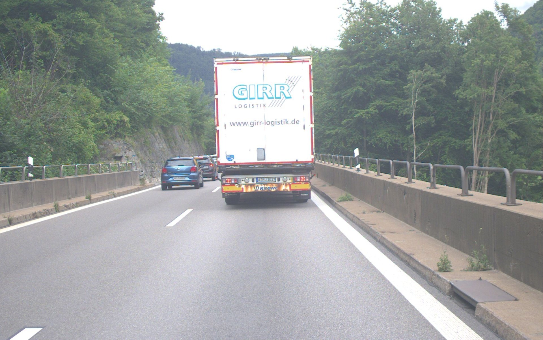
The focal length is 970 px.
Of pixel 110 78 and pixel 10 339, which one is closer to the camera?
pixel 10 339

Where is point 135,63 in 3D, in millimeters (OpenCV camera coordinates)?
(-8975, -6872, 64999)

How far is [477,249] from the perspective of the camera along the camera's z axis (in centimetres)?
1203

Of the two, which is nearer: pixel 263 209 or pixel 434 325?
pixel 434 325

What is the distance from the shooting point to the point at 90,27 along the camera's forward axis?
53770 mm

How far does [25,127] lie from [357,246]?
28.4 meters

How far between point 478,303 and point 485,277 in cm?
145

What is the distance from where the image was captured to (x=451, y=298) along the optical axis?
394 inches

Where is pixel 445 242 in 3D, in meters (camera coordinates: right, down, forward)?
(2.58, 1.10, 14.24)

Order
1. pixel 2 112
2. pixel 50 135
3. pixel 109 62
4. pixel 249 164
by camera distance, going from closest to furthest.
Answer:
pixel 249 164
pixel 2 112
pixel 50 135
pixel 109 62

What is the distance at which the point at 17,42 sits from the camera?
51.9 meters

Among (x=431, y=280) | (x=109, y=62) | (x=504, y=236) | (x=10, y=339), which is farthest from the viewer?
(x=109, y=62)

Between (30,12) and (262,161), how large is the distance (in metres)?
34.8

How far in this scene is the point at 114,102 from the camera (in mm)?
58084

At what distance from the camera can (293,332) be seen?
822cm

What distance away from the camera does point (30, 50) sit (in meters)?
53.3

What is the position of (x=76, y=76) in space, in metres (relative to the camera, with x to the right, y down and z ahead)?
(-10.45, -4.84, 52.49)

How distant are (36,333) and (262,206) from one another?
1837 cm

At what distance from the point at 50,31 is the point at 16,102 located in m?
13.1

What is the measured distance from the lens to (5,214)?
22.6m

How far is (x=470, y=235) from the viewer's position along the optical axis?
1244cm

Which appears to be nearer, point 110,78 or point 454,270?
point 454,270

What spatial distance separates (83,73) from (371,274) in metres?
45.8
